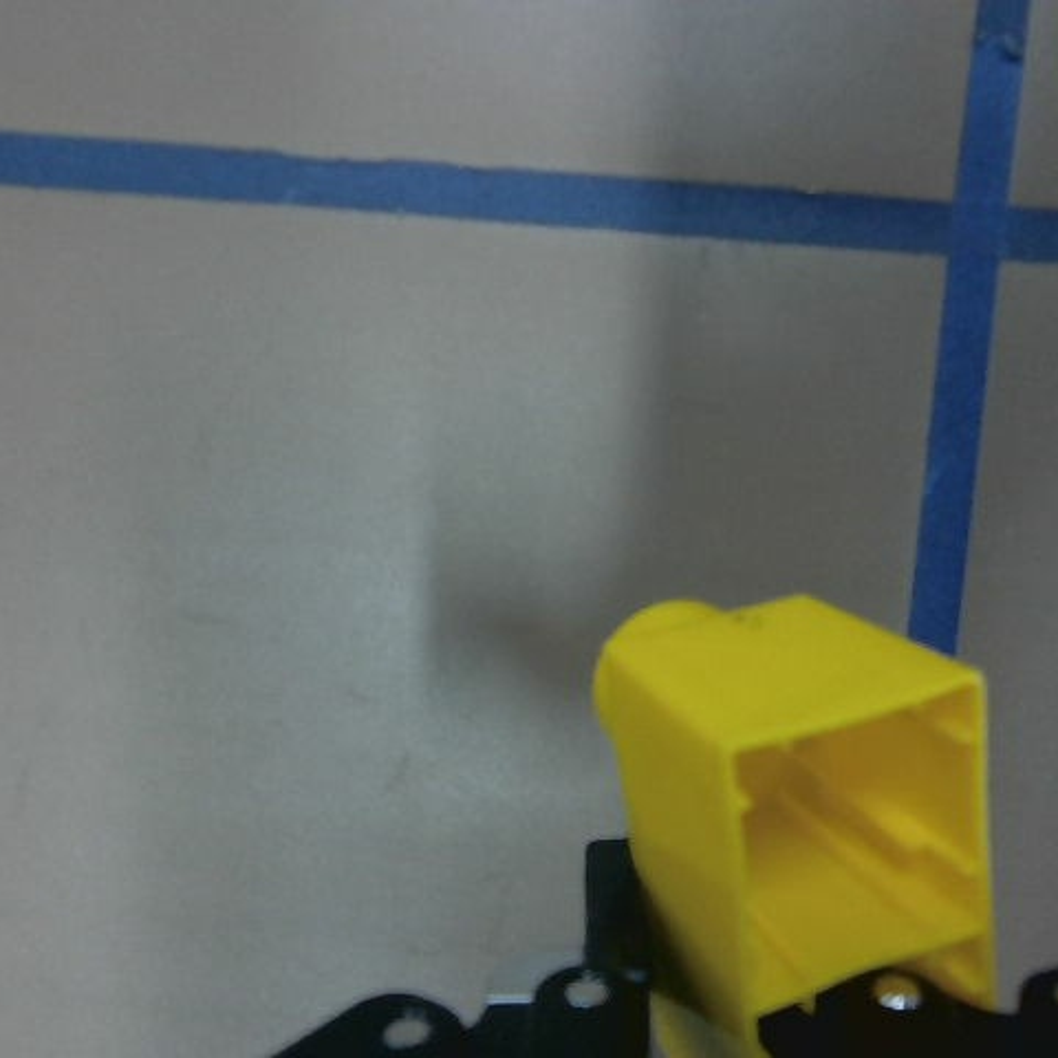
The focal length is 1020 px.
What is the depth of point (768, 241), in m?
0.197
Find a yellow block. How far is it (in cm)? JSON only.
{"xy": [759, 721], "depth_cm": 10.7}
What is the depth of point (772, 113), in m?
0.194
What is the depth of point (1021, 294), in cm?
19.8
